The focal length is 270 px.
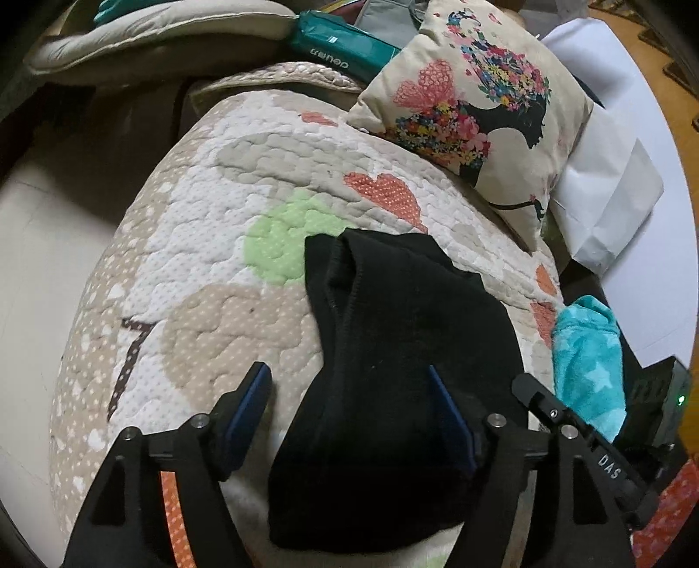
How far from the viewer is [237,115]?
0.713 feet

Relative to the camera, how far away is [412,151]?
323 mm

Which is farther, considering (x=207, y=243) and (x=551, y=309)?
(x=551, y=309)

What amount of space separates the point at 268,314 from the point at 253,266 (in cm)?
3.2

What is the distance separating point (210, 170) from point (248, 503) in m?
0.228

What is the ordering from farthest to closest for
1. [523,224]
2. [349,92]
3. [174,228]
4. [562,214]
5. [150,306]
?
[562,214]
[523,224]
[349,92]
[174,228]
[150,306]

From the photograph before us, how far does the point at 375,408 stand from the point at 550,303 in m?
0.394

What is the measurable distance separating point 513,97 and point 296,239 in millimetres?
353

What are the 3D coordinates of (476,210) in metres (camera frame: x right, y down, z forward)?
(0.190, -0.124, 0.354)

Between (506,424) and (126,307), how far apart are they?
0.632 feet

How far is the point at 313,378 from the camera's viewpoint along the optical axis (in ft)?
0.483

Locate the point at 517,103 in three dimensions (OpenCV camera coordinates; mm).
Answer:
(232, -263, 244)

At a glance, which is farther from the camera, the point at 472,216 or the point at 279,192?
the point at 472,216

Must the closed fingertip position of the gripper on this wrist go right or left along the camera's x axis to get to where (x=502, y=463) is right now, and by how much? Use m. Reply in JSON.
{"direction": "right", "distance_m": 0.042}

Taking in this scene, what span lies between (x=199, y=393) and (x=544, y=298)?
451 millimetres

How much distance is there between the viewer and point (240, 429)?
0.081 metres

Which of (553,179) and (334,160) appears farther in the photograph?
(553,179)

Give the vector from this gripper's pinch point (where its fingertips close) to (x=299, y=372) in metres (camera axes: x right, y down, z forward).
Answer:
(-0.027, 0.009, 0.015)

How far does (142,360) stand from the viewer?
0.364 feet

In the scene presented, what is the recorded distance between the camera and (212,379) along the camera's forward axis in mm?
122

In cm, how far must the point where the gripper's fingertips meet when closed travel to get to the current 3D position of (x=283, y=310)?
5.2

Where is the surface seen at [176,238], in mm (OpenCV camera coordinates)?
(-111, -36, 146)

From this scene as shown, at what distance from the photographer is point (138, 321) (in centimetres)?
11.8

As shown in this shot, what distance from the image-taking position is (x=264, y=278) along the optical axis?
15.9 cm

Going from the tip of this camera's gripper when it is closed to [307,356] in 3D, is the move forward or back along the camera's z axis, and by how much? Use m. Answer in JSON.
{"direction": "forward", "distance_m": 0.021}

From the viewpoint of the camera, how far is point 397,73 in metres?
0.251

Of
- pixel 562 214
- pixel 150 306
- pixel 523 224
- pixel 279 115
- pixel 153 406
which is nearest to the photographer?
pixel 153 406
